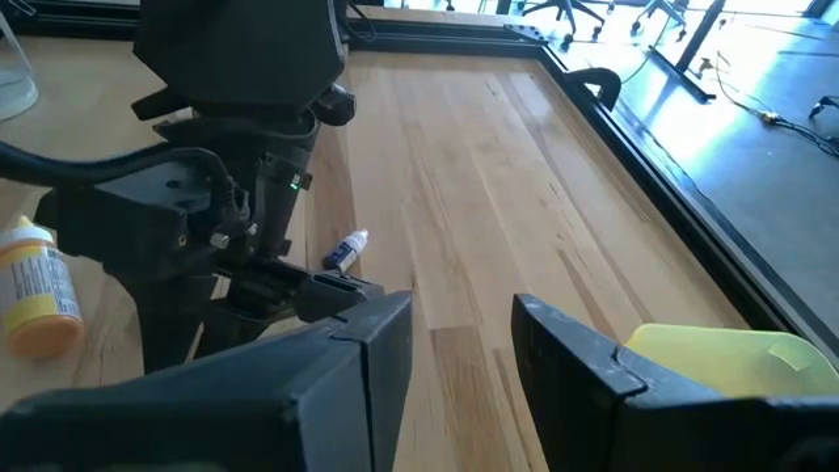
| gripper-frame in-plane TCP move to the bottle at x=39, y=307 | 0.245m to the left / 0.074m down |
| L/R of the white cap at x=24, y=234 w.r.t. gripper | left |
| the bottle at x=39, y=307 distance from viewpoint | 0.254m |
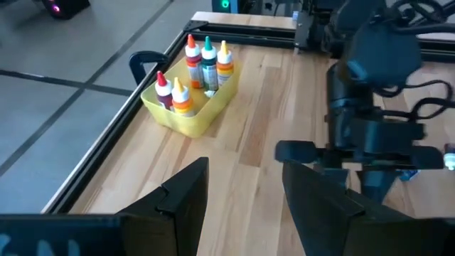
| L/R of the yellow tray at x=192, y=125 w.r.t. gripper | left |
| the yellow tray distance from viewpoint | 0.408m |
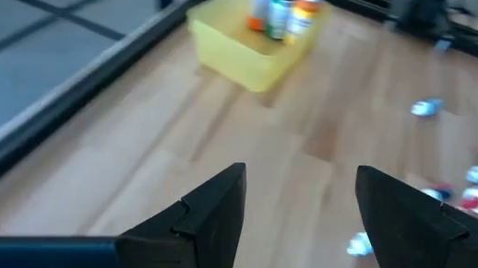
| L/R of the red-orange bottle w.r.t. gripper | left |
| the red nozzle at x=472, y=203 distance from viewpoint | 0.324m |
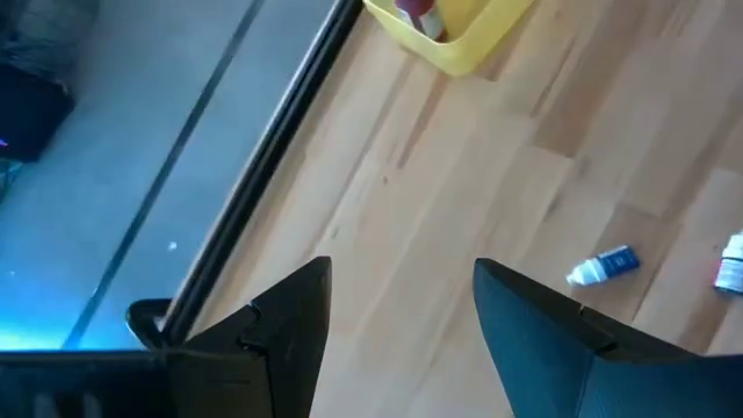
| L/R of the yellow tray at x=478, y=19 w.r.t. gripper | right |
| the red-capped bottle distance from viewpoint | 0.351m |
